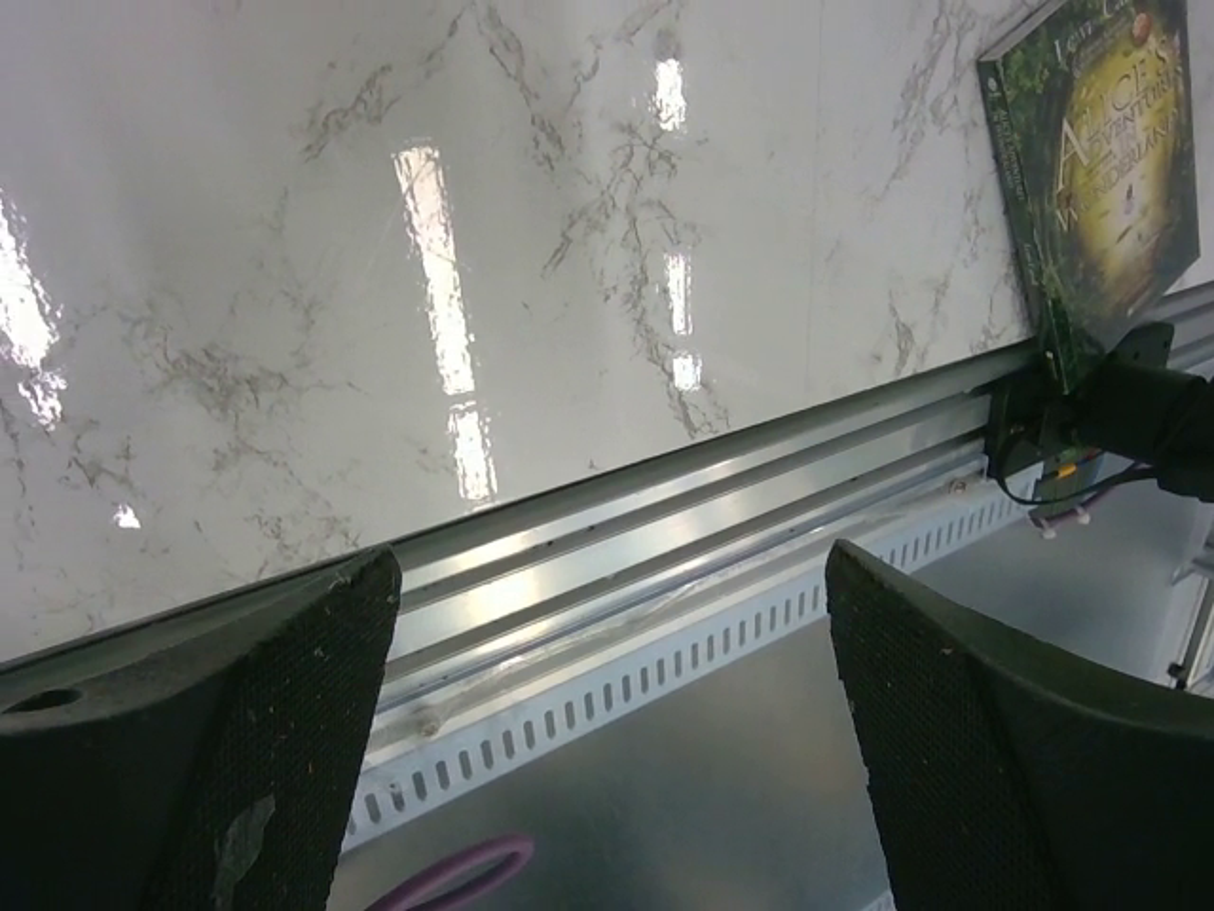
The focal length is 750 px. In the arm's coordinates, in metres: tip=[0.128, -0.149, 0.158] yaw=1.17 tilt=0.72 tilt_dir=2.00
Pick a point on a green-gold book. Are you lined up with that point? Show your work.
Green-gold book: at (1085, 86)
Going straight down, the gripper lands at: (402, 380)
Gap right in the picture ≈ 0.365 m
Gap up in the picture ≈ 0.111 m
Picture right, in the arm's axes = (cos(yaw), sin(yaw)) = (cos(1.17), sin(1.17)) = (0.390, 0.921)
Picture up, in the arm's axes = (-sin(yaw), cos(yaw)) = (-0.921, 0.390)
Move = gap right × picture right + gap up × picture up = 0.365 × (0.390, 0.921) + 0.111 × (-0.921, 0.390) = (0.040, 0.379) m
New position = tip + move = (0.128, -0.149) + (0.040, 0.379) = (0.168, 0.230) m
Length of the move = √(0.040² + 0.379²) = 0.381 m
Lined up (within 0.02 m)? 0.381 ≥ 0.02, so no
